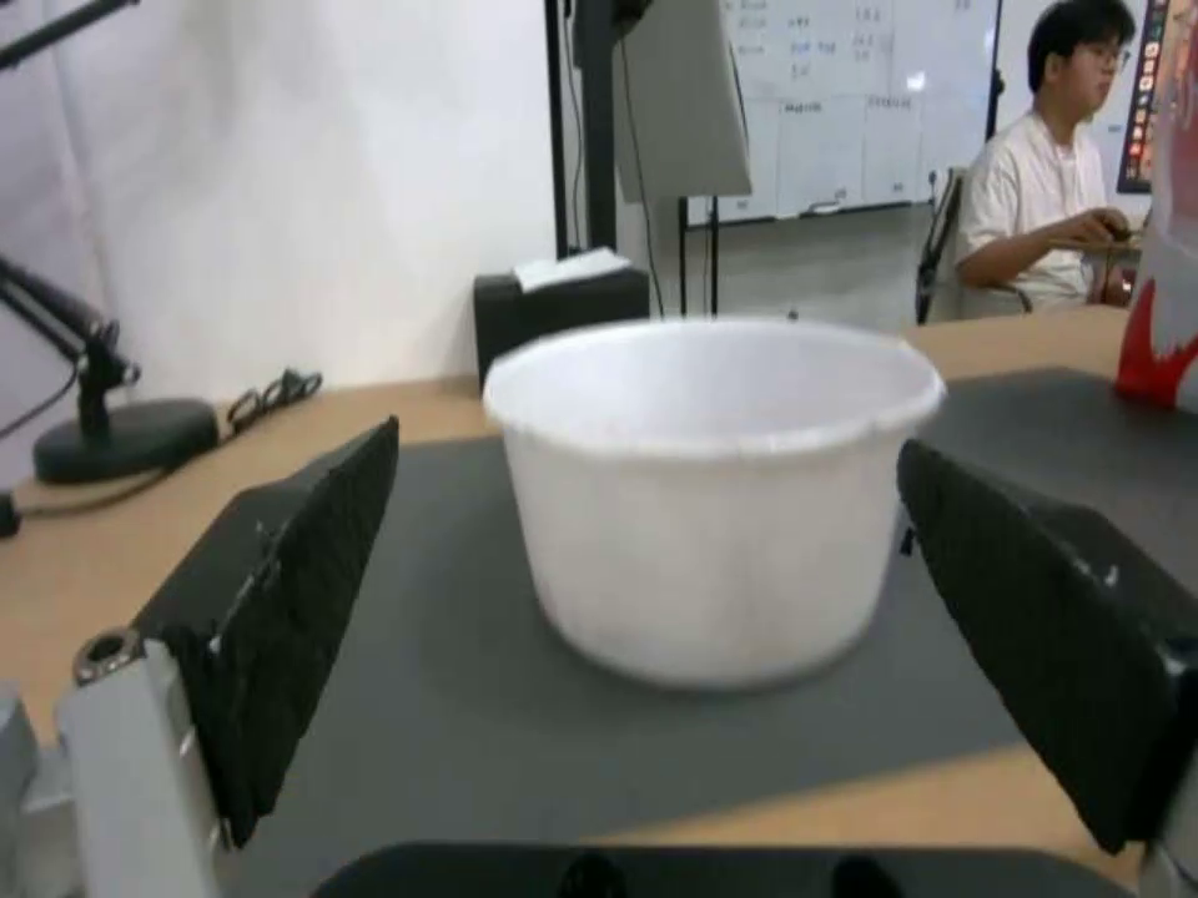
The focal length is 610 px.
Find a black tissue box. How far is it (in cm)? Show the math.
Pixel: (513, 316)
Endpoints: (475, 332), (634, 320)
Size in pixels = sqrt((634 - 475)^2 + (332 - 320)^2) = 159 px
Actual size: about 18.3 cm
Distance = focal length * actual size / size in pixels = 610 * 18.3 / 159 = 70.2 cm
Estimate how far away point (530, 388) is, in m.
0.38
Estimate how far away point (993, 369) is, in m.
0.69
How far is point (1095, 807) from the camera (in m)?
0.08
